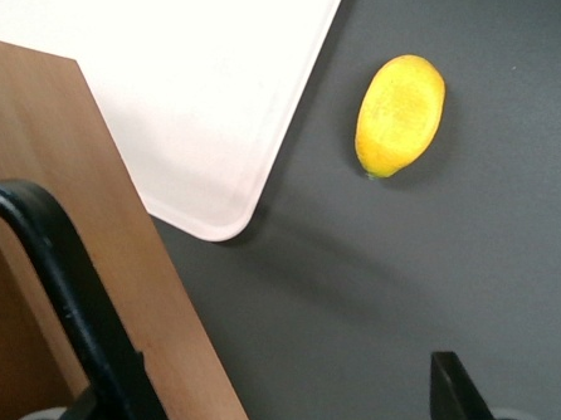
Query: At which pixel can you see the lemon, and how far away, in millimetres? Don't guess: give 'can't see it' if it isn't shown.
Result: 399,115, 314 mm
